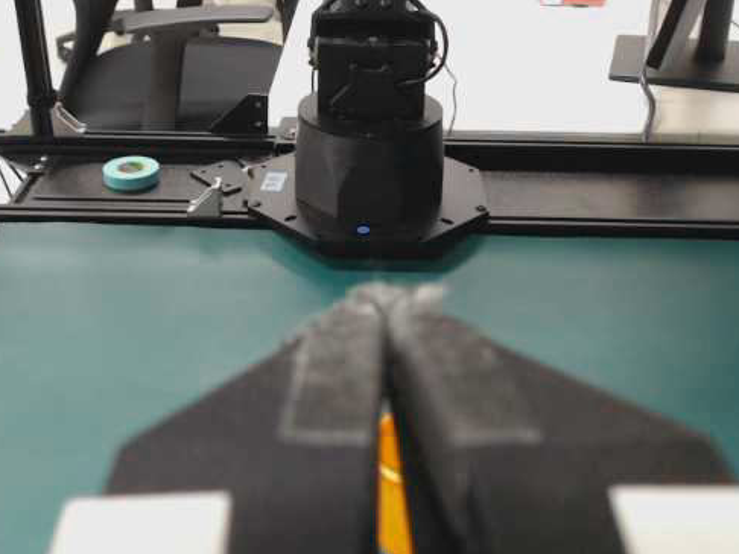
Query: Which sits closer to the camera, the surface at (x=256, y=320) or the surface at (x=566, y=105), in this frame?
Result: The surface at (x=256, y=320)
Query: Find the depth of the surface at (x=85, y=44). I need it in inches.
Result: 52.5 inches
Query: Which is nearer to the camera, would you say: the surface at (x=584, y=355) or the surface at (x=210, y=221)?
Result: The surface at (x=584, y=355)
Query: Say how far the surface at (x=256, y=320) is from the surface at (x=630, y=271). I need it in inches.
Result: 9.8 inches
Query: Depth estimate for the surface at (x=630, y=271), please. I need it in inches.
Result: 25.5 inches
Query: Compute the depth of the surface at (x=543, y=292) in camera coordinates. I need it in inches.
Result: 24.2 inches
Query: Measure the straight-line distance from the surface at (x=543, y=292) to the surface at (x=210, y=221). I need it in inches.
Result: 8.8 inches
